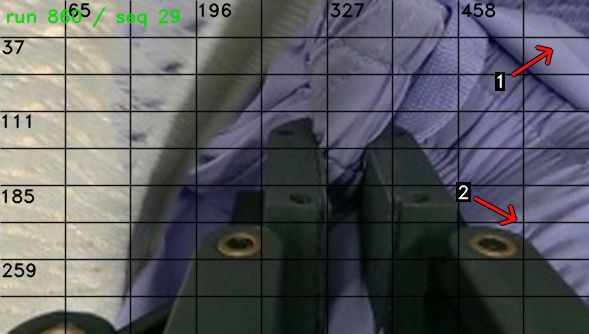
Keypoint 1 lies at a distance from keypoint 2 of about 3.5 centimetres.
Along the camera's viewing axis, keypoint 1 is 10.7 centimetres out.
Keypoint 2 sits 10.3 centimetres from the camera.
